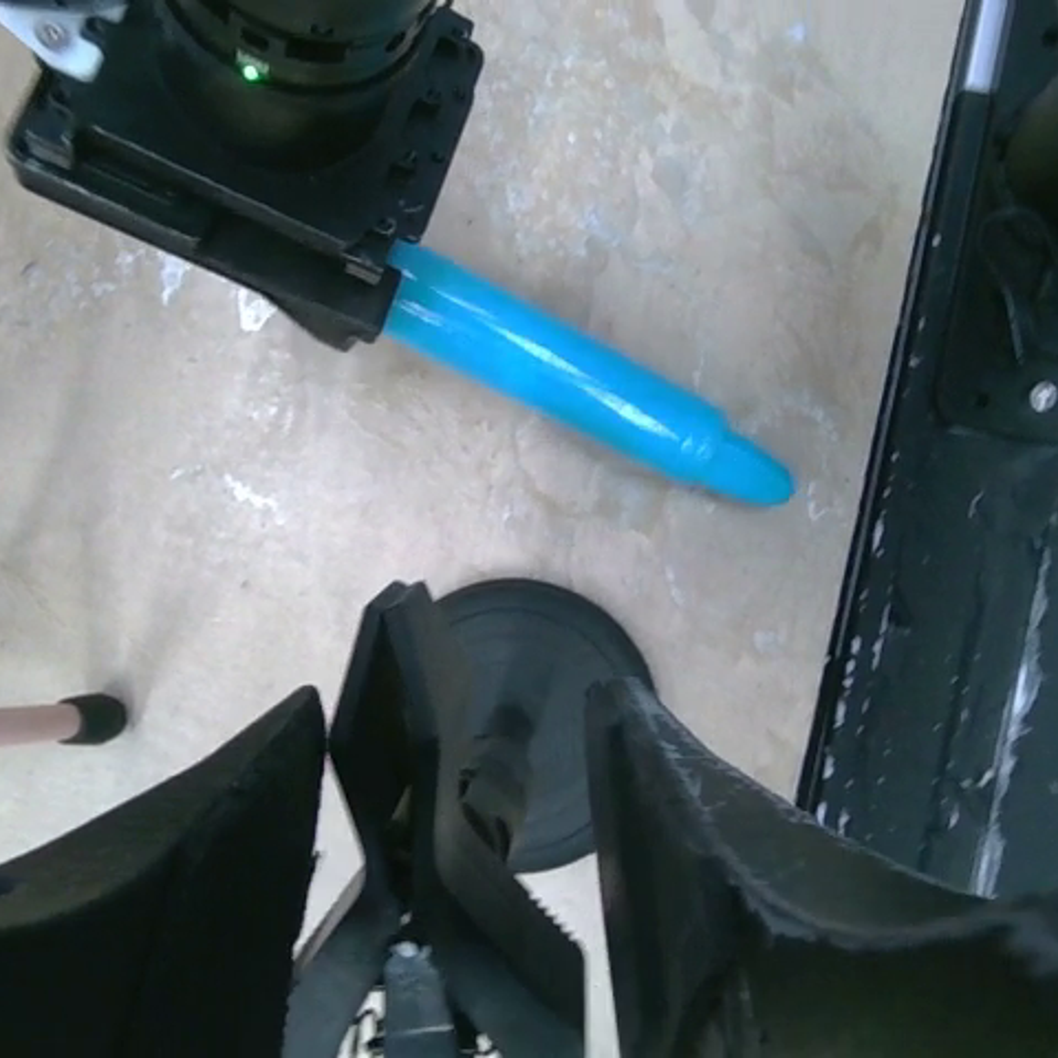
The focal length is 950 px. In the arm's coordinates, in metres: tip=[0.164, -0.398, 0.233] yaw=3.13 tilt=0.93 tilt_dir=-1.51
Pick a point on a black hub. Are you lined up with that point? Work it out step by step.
Black hub: pixel (543, 644)
Spot straight below the gripper: (471, 698)
Error right in the picture ≈ -0.002 m
Error up in the picture ≈ 0.005 m
Picture right, in the arm's axes = (cos(yaw), sin(yaw)) = (cos(3.13), sin(3.13)) = (-1.000, 0.012)
Picture up, in the arm's axes = (-sin(yaw), cos(yaw)) = (-0.012, -1.000)
Move = error right * picture right + error up * picture up = -0.002 * (-1.000, 0.012) + 0.005 * (-0.012, -1.000) = (0.002, -0.005) m
Target = tip + move = (0.164, -0.398) + (0.002, -0.005) = (0.166, -0.403) m
Distance to move = sqrt(0.002^2 + (-0.005)^2) = 0.005 m
Lined up (within 0.02 m)? 0.005 < 0.02, so yes
